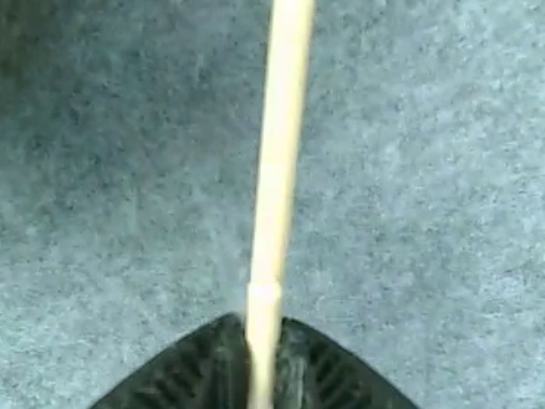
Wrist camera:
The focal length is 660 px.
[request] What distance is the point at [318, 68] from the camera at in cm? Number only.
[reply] 19.6
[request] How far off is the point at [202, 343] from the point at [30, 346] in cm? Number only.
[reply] 15.1
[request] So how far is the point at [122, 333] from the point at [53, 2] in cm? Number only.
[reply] 11.3
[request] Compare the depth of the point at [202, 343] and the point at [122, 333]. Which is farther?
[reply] point at [122, 333]
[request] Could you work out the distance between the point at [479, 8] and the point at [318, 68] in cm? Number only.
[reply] 4.8
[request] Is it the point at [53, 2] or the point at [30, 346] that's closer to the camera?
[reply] point at [53, 2]
